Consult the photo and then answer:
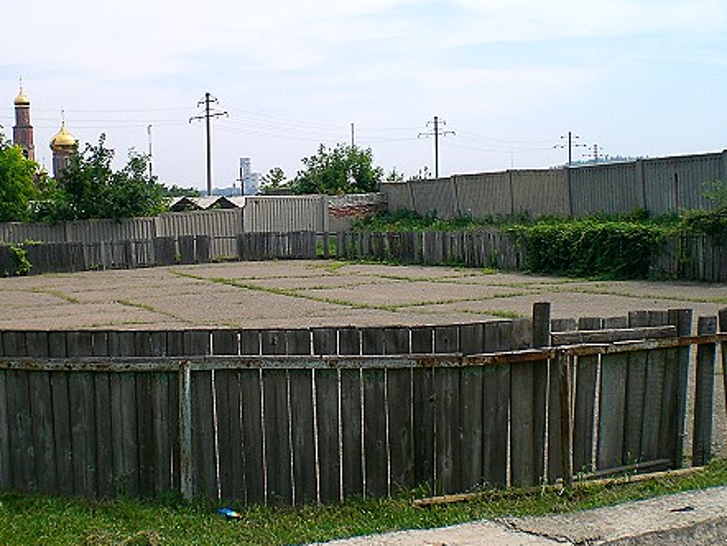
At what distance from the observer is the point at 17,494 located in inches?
293

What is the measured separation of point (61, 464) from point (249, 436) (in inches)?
56.3

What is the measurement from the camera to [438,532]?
5.65 metres

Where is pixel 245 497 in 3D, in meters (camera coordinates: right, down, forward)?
(-0.77, 1.47, 6.99)

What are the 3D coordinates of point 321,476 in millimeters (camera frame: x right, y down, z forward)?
(-273, 1322, 6967)

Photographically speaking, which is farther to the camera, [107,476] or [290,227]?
[290,227]

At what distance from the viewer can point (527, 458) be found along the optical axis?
7016mm

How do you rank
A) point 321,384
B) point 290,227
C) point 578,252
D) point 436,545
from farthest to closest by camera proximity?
point 290,227 > point 578,252 > point 321,384 > point 436,545

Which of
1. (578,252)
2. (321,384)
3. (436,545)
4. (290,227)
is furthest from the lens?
(290,227)

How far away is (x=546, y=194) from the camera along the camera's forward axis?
3895 cm

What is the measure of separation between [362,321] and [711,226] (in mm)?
11539

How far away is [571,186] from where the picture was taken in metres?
37.8

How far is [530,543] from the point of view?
212 inches

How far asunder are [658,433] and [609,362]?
2.23ft

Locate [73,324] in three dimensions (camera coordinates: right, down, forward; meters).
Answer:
(-5.58, 1.00, 20.39)

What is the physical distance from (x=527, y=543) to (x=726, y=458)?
307 cm

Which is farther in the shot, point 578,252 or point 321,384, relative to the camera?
point 578,252

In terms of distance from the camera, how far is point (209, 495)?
23.0ft

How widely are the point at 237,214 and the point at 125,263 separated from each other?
27.0 feet

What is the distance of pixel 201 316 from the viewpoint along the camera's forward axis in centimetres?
2125

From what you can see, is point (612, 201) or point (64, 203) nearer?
point (612, 201)

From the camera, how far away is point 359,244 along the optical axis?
136ft

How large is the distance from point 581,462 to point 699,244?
71.3 ft
